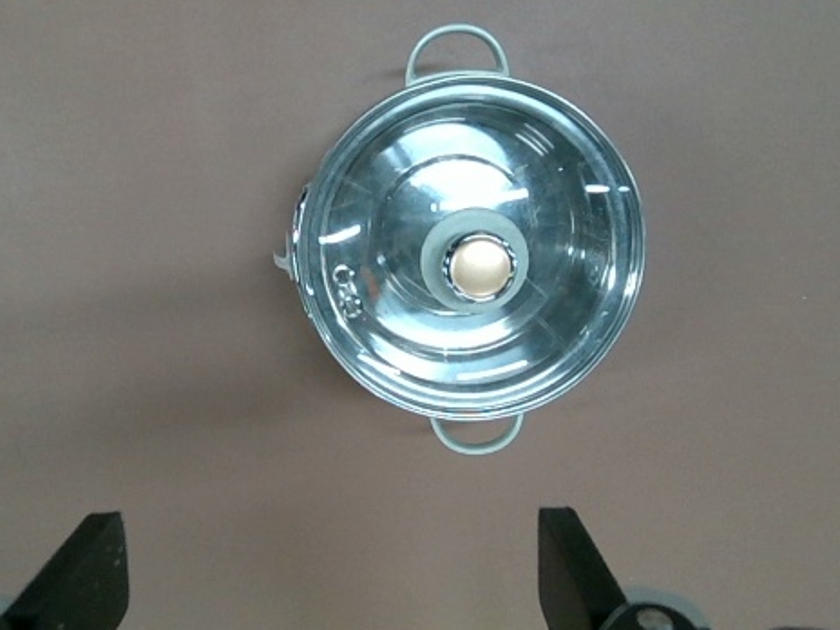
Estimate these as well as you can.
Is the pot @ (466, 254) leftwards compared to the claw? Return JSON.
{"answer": false}
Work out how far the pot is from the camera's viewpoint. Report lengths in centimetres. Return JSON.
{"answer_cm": 43.2}
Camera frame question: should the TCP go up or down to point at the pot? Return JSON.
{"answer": "up"}
